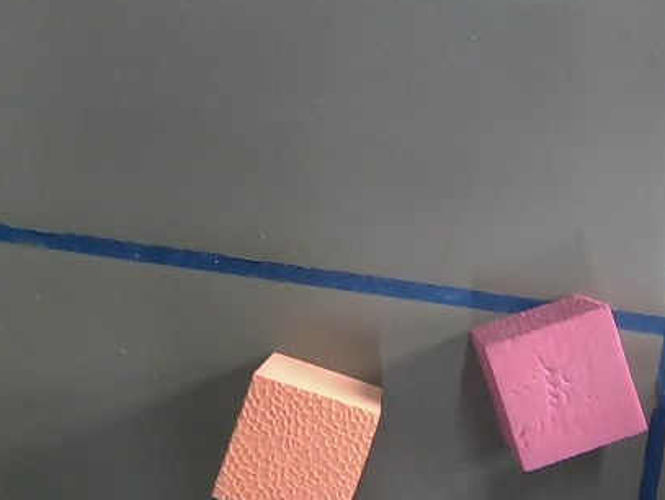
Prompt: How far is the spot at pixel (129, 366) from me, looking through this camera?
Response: That's 40.5cm.

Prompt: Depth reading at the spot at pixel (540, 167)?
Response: Roughly 38.9cm.

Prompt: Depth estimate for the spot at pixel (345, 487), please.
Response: Looks like 33.8cm.

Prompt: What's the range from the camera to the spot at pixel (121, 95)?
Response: 40.4cm from the camera.

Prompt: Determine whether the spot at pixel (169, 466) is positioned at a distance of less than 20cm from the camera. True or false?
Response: False.

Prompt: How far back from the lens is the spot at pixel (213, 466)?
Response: Roughly 40.3cm.

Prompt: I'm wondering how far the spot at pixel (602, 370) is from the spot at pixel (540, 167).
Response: It's about 11.4cm.

